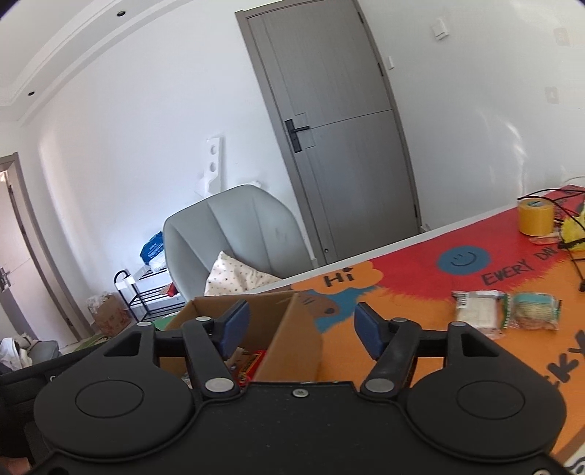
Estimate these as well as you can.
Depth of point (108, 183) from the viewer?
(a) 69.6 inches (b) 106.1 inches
(a)
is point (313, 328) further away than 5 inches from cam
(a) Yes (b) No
(a)
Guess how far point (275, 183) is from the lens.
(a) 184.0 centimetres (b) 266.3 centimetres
(a)
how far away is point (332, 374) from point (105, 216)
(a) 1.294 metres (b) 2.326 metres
(b)
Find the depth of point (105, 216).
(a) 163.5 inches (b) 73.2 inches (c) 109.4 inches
(b)
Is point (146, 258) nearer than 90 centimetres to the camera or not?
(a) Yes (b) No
(b)
